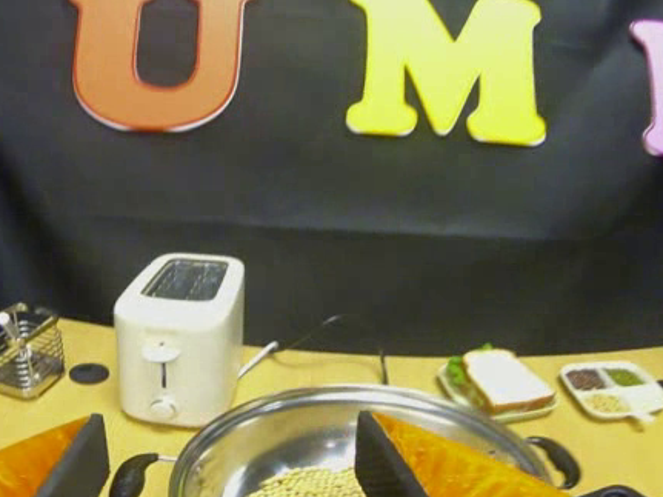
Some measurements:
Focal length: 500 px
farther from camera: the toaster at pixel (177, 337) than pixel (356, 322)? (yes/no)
no
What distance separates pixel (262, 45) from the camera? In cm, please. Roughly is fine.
70
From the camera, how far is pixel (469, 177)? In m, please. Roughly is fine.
0.77
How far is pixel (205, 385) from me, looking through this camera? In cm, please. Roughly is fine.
48
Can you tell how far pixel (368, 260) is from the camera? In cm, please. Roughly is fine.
78
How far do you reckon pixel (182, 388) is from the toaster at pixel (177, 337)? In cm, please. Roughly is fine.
7
